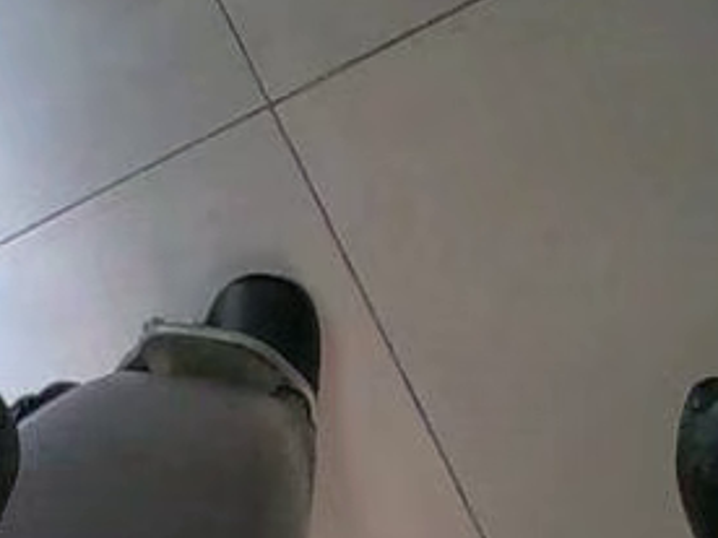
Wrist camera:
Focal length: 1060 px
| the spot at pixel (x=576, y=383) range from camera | 0.602 m. |
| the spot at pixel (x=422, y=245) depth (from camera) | 0.596 m. |
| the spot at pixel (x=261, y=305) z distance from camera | 0.566 m. |
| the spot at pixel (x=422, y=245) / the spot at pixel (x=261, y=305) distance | 0.098 m. |
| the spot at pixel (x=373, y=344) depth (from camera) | 0.598 m. |
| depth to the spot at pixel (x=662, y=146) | 0.596 m. |
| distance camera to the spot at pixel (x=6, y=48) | 0.582 m. |
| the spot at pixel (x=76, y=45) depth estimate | 0.584 m. |
